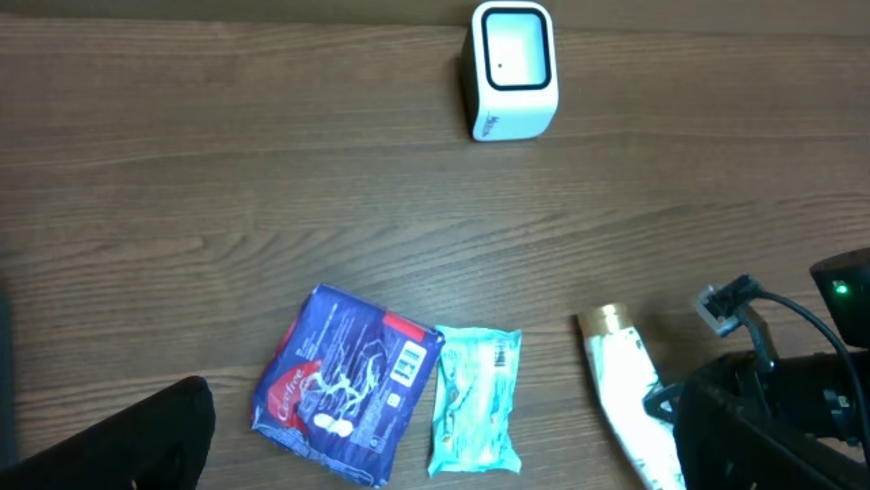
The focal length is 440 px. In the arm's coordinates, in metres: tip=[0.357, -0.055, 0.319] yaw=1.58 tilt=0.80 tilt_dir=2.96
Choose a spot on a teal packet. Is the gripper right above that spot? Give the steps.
Teal packet: pixel (479, 362)
Spot straight below the gripper: (370, 397)
Offset right in the picture ≈ 0.097 m
Offset up in the picture ≈ 0.031 m
Picture right, in the arm's axes = (cos(yaw), sin(yaw)) = (cos(1.58), sin(1.58)) = (-0.009, 1.000)
Picture up, in the arm's axes = (-sin(yaw), cos(yaw)) = (-1.000, -0.009)
Move = offset right · picture right + offset up · picture up = 0.097 · (-0.009, 1.000) + 0.031 · (-1.000, -0.009) = (-0.032, 0.097) m
New position = tip + move = (0.357, -0.055) + (-0.032, 0.097) = (0.325, 0.042) m
Distance to move = √((-0.032)² + 0.097²) = 0.102 m
Lined up (within 0.02 m)? 0.102 ≥ 0.02, so no
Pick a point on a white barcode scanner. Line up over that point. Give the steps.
White barcode scanner: pixel (509, 49)
Spot straight below the gripper: (370, 397)
Offset right in the picture ≈ 0.119 m
Offset up in the picture ≈ 0.336 m
Picture right, in the arm's axes = (cos(yaw), sin(yaw)) = (cos(1.58), sin(1.58)) = (-0.009, 1.000)
Picture up, in the arm's axes = (-sin(yaw), cos(yaw)) = (-1.000, -0.009)
Move = offset right · picture right + offset up · picture up = 0.119 · (-0.009, 1.000) + 0.336 · (-1.000, -0.009) = (-0.337, 0.116) m
New position = tip + move = (0.357, -0.055) + (-0.337, 0.116) = (0.020, 0.061) m
Distance to move = √((-0.337)² + 0.116²) = 0.356 m
Already lined up (within 0.02 m)? 0.356 ≥ 0.02, so no
